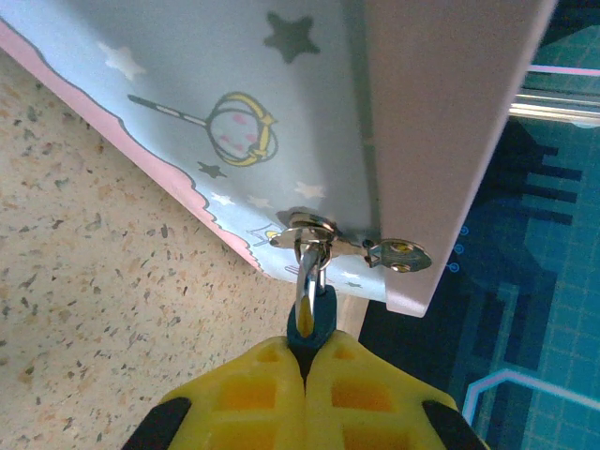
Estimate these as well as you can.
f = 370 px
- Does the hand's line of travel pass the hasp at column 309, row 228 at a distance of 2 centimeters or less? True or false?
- False
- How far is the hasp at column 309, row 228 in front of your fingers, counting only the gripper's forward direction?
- 1.1 centimeters
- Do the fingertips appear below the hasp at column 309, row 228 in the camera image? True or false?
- True
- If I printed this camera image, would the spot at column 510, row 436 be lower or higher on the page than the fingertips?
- Lower
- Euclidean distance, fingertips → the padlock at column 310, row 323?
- 1.5 centimeters
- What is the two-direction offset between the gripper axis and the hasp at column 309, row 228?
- Right 0.1 centimeters, then up 3.2 centimeters
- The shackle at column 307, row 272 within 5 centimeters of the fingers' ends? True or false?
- True
